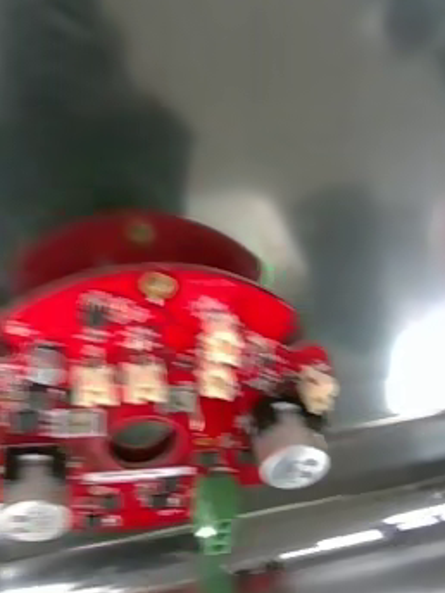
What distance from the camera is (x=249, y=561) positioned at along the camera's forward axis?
199 millimetres

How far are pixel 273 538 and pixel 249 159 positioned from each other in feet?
0.369

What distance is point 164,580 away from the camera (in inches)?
7.62

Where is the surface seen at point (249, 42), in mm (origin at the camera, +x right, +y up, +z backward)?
(5, 52, -141)

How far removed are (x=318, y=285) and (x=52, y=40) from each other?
84 mm

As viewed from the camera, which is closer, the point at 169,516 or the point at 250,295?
the point at 250,295

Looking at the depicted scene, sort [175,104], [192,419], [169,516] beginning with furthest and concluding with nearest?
[169,516]
[192,419]
[175,104]

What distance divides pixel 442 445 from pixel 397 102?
10.4 cm

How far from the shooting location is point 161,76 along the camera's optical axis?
14.0cm

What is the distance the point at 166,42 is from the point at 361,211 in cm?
6.0

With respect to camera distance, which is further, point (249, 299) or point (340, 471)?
point (340, 471)

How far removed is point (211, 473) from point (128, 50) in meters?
0.107

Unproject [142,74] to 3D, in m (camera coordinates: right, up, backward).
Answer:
(-0.017, 0.045, -0.139)

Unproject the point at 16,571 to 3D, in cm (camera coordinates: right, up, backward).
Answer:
(-5.9, -7.9, -18.7)

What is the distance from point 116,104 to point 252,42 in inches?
1.21

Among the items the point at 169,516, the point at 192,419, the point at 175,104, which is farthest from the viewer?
the point at 169,516

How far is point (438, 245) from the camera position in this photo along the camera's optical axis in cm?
17.3

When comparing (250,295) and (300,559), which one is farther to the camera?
(300,559)

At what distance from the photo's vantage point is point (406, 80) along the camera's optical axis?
152mm

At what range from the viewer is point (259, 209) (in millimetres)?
158

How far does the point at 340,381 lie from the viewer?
0.611 feet

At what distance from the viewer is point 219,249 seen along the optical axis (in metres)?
0.160

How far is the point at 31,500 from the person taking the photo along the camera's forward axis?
0.150m
